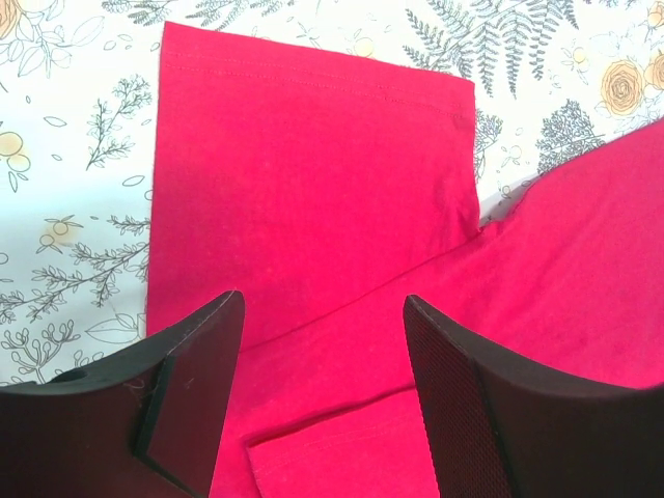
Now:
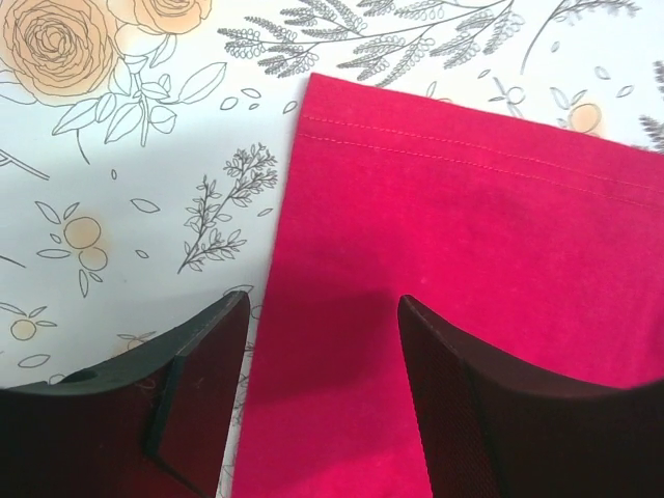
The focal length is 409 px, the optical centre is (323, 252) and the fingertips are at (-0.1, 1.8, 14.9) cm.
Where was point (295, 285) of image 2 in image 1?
[175, 174]
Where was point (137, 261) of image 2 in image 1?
[53, 163]
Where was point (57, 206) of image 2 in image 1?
out of view
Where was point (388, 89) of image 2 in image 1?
[223, 32]
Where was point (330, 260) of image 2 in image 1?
[198, 154]
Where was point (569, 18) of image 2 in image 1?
out of view
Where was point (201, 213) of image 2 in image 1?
[99, 125]
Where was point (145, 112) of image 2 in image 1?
[47, 53]
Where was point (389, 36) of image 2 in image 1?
out of view
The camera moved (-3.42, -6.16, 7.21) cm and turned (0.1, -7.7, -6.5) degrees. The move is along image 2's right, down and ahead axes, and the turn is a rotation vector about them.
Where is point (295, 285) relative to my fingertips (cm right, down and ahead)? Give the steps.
Same point in image 1: (175, 174)
Lens distortion: small
With the camera's turn undone = (175, 174) rotated by (-0.1, 7.7, 6.5) degrees = (244, 165)
Shift in y = 165 − 285 = -120 px
Pixels from centre = 165 − 252 = -87 px
Depth = (focal length × move down − pixels from centre × move ahead) ÷ shift = (409 × (-6.16) − (-87) × 7.21) ÷ (-120) = (-2519.44 − (-627.27)) ÷ (-120) = -1892.17 ÷ (-120) = 15.8 cm
Right of the camera = (x − centre x) × depth ÷ focal length = (295 − 323) × 15.8 ÷ 409 = -1.1 cm
Down from the camera = (y − centre y) × depth ÷ focal length = (285 − 252) × 15.8 ÷ 409 = 1.3 cm
Offset = (right, down, depth) − fingertips = (-1.1, 1.3, 15.8) − (-0.1, 1.8, 14.9) = (-1.0, -0.5, 0.9) cm
Between the fingers? maybe
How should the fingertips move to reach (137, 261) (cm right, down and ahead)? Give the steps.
Same point in image 1: (53, 163)
Lens distortion: small
With the camera's turn undone = (53, 163) rotated by (-0.1, 7.7, 6.5) degrees = (136, 145)
Shift in y = 145 − 261 = -116 px
Pixels from centre = 145 − 252 = -107 px
Depth = (focal length × move down − pixels from centre × move ahead) ÷ shift = (409 × (-6.16) − (-107) × 7.21) ÷ (-116) = (-2519.44 − (-771.47)) ÷ (-116) = -1747.97 ÷ (-116) = 15.1 cm
Right of the camera = (x − centre x) × depth ÷ focal length = (137 − 323) × 15.1 ÷ 409 = -6.9 cm
Down from the camera = (y − centre y) × depth ÷ focal length = (261 − 252) × 15.1 ÷ 409 = 0.3 cm
Offset = (right, down, depth) − fingertips = (-6.9, 0.3, 15.1) − (-0.1, 1.8, 14.9) = (-6.8, -1.5, 0.2) cm
Between the fingers? no
